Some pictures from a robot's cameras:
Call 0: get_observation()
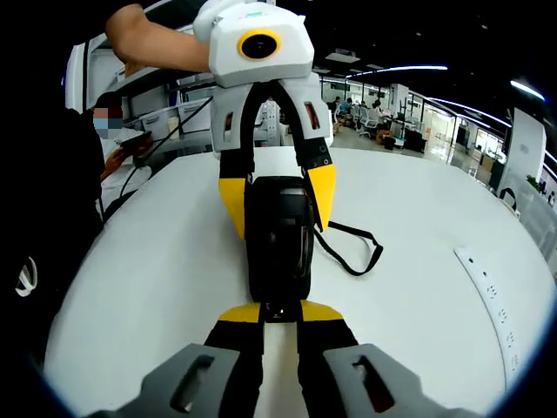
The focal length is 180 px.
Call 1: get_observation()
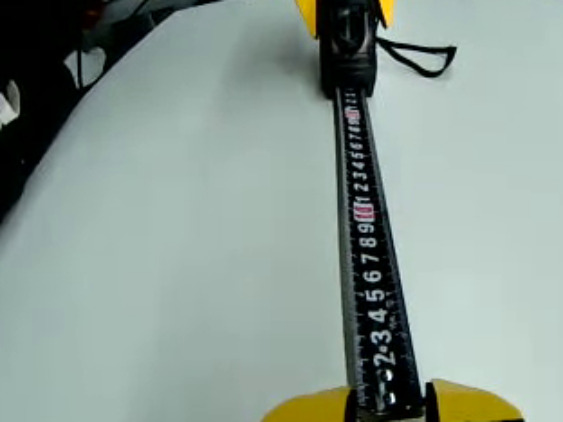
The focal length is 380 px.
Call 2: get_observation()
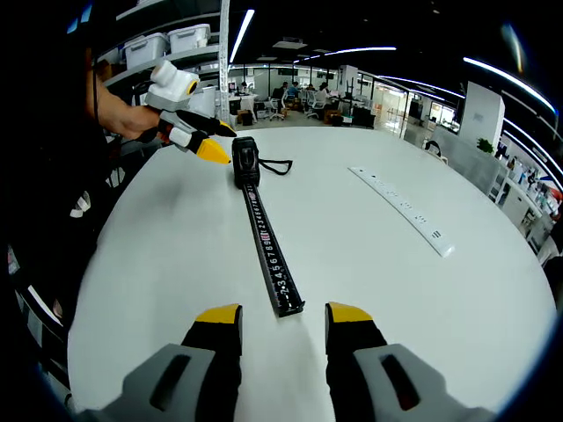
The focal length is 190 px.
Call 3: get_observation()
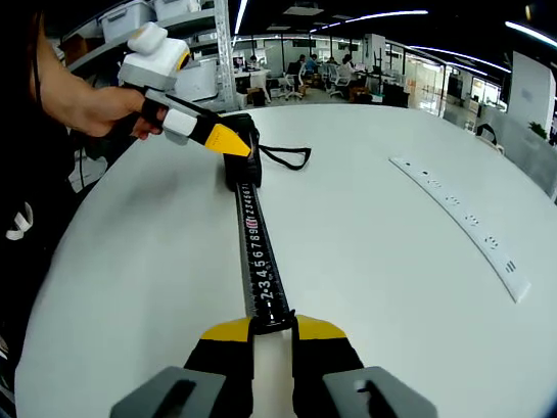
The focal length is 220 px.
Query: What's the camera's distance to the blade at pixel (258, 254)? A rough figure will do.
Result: approximately 16 cm
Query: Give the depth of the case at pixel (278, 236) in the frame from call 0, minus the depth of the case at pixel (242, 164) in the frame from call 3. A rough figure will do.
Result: -14 cm
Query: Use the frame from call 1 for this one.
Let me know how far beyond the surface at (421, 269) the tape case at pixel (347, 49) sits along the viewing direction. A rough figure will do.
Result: approximately 10 cm
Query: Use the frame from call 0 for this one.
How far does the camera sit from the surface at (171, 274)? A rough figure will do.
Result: approximately 16 cm
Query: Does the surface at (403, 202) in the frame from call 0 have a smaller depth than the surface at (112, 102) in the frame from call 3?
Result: nope
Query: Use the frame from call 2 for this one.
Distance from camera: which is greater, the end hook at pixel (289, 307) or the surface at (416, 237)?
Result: the surface at (416, 237)
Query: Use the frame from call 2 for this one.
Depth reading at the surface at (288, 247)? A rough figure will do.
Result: approximately 23 cm
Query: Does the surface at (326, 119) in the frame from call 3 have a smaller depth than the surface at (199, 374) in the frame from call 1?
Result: nope
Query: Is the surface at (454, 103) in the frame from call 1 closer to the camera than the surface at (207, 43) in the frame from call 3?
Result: yep
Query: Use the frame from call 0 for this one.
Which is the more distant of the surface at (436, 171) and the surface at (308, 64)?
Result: the surface at (436, 171)
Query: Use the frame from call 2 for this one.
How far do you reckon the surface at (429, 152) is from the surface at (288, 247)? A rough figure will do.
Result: approximately 91 cm
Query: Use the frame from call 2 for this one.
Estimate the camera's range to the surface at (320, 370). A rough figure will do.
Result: approximately 12 cm
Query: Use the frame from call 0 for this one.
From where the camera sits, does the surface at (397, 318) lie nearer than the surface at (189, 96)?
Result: yep
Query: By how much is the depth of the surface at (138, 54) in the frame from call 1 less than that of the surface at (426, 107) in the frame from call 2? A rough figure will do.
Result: 341 cm
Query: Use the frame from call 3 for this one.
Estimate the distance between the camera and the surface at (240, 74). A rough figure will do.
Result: approximately 361 cm
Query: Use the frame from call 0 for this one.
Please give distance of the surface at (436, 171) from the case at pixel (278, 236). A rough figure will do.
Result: approximately 64 cm
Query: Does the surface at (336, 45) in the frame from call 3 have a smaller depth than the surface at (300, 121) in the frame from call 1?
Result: nope
